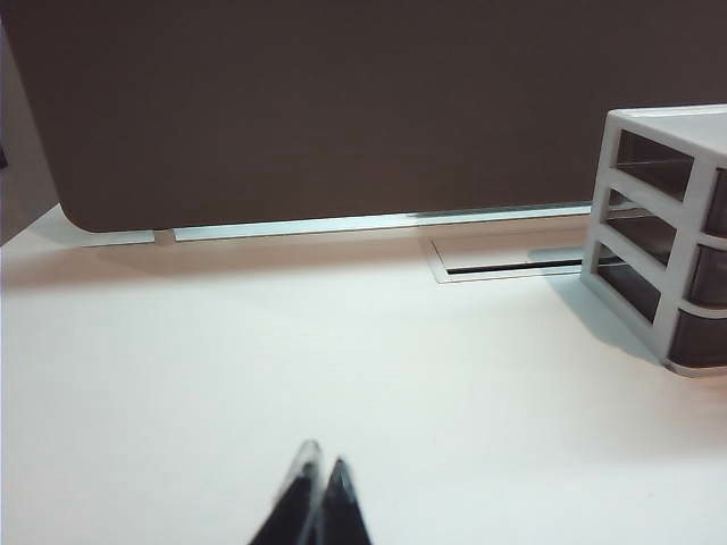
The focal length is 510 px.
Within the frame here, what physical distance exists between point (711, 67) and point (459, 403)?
482mm

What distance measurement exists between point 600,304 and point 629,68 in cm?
27.1

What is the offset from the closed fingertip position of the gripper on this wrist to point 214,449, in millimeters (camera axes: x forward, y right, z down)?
(230, -91, 72)

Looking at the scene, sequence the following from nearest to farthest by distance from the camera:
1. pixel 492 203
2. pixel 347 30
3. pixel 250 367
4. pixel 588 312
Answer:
pixel 250 367
pixel 588 312
pixel 347 30
pixel 492 203

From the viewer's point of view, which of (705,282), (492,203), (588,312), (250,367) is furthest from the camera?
(492,203)

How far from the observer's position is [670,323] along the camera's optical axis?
368 mm

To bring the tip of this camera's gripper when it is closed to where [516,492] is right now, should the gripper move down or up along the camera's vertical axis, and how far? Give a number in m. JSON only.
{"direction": "down", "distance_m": 0.083}

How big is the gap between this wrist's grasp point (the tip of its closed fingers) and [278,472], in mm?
230

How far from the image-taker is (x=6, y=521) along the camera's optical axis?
0.281m

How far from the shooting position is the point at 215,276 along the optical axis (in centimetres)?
54.5

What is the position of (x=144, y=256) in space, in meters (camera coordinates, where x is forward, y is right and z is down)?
(0.598, -0.264, -0.021)

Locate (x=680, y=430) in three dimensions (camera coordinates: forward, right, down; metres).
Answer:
(0.324, 0.192, 0.098)

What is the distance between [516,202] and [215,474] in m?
0.464

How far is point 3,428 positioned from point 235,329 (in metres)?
0.173

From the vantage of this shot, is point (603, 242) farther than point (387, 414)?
Yes

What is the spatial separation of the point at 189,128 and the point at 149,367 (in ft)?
0.886

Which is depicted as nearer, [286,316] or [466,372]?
[466,372]

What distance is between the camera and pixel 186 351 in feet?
1.384

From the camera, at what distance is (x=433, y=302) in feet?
1.568

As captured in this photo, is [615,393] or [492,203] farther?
[492,203]

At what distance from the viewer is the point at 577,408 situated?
0.345 metres

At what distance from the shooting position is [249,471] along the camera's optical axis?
307mm

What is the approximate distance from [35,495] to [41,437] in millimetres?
52

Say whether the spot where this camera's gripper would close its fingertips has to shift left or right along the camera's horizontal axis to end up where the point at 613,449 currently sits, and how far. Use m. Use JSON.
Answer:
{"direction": "right", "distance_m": 0.154}

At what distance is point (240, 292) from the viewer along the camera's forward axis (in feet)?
1.677

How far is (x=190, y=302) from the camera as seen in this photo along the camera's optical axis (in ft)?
1.626

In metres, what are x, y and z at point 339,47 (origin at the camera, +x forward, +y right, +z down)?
(0.518, -0.034, -0.227)
